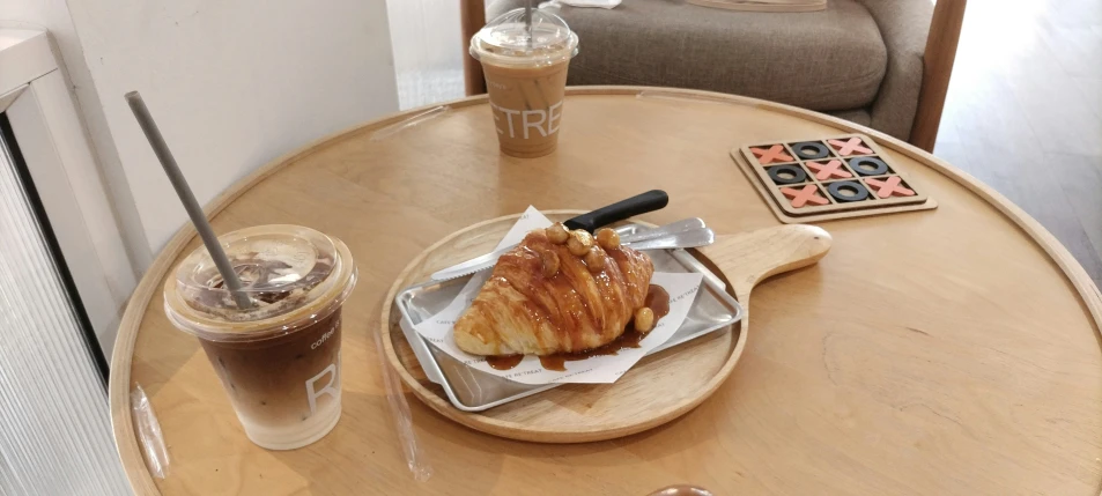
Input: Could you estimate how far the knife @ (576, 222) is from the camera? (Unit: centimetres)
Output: 78.6 cm
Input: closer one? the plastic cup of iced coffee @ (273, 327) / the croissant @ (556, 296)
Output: the plastic cup of iced coffee
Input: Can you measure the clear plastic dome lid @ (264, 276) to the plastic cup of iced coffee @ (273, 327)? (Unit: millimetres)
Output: 38 mm
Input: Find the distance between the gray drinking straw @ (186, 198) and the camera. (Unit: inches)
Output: 20.7 in
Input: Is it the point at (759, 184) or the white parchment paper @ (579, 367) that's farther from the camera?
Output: the point at (759, 184)
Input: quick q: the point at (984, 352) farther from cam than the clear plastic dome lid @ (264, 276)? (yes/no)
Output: yes
